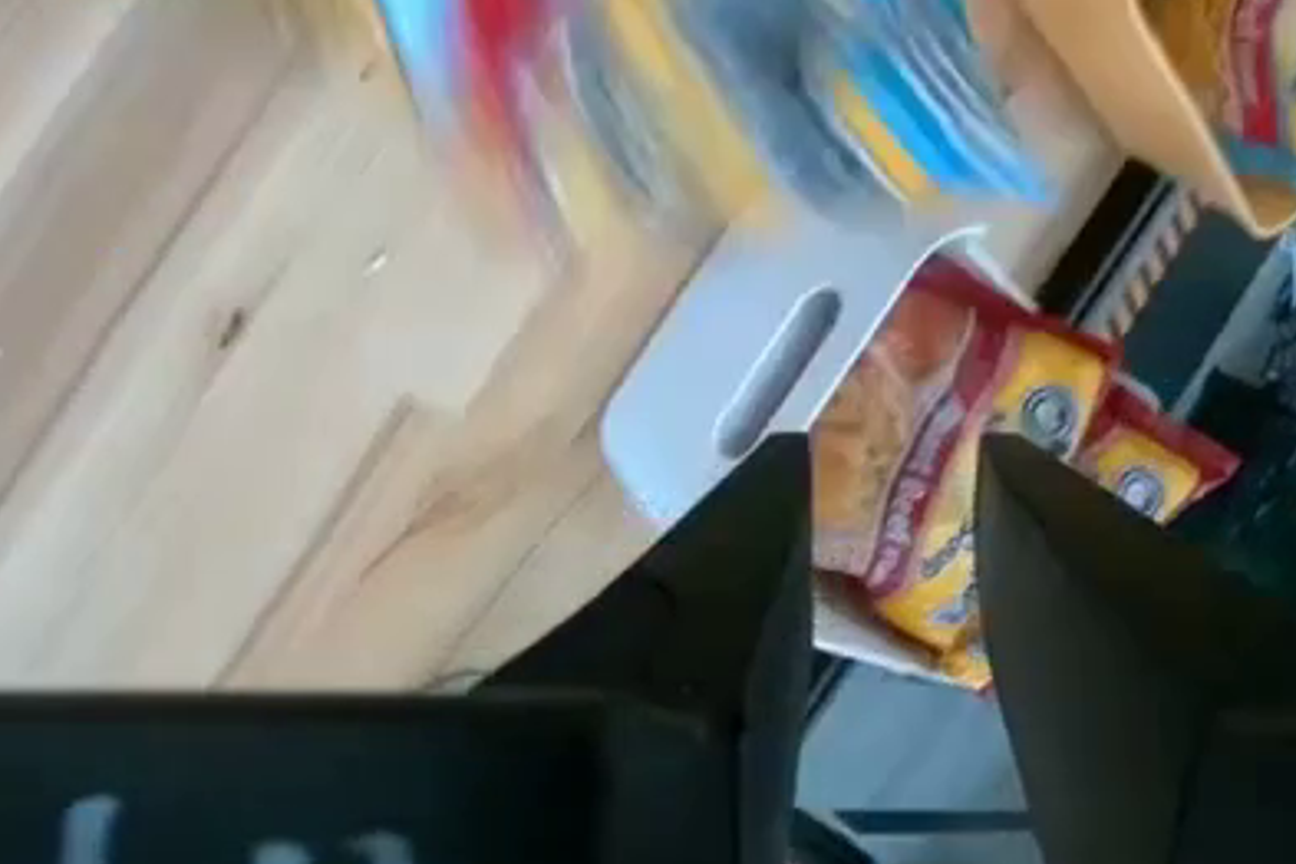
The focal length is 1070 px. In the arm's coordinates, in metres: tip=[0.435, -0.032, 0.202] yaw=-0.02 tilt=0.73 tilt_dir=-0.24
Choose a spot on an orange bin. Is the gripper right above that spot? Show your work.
Orange bin: pixel (1129, 1)
Going straight down, the gripper lands at: (257, 53)
Error right in the image ≈ 0.223 m
Error up in the image ≈ -0.008 m (measured in the arm's xy plane; from this camera angle, the point appears above the landing spot)
Image right, in the arm's axes = (cos(yaw), sin(yaw)) = (cos(-0.02), sin(-0.02)) = (1.000, -0.020)
Image up, in the arm's axes = (-sin(yaw), cos(yaw)) = (0.020, 1.000)
Move = error right × image right + error up × image up = 0.223 × (1.000, -0.020) + (-0.008) × (0.020, 1.000) = (0.223, -0.012) m
New position = tip + move = (0.435, -0.032) + (0.223, -0.012) = (0.658, -0.044) m
Length of the move = √(0.223² + (-0.012)²) = 0.223 m
Lined up (within 0.02 m)? 0.223 ≥ 0.02, so no
